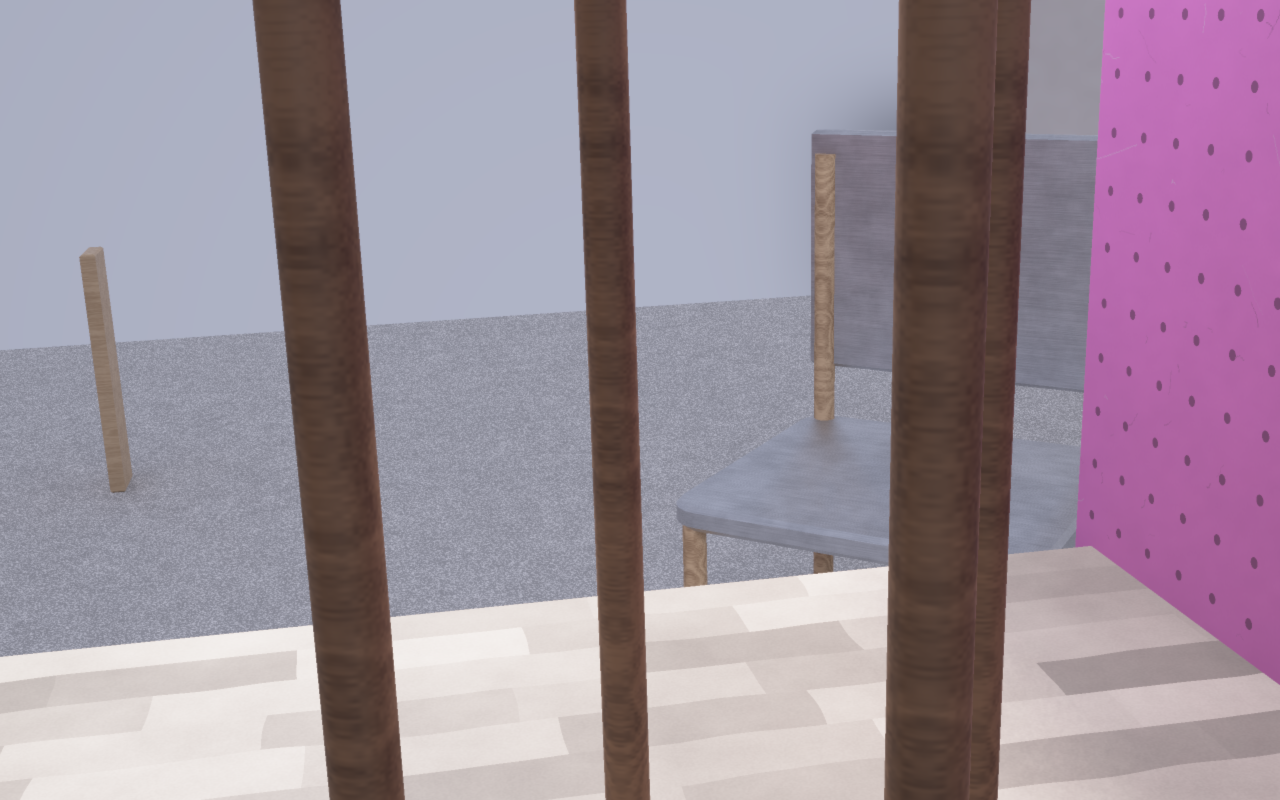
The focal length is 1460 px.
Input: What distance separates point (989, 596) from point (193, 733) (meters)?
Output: Roughly 0.254 metres in a straight line.
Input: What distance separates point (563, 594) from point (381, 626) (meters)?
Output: Roughly 2.453 metres in a straight line.
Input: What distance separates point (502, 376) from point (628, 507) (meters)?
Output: Roughly 3.847 metres in a straight line.
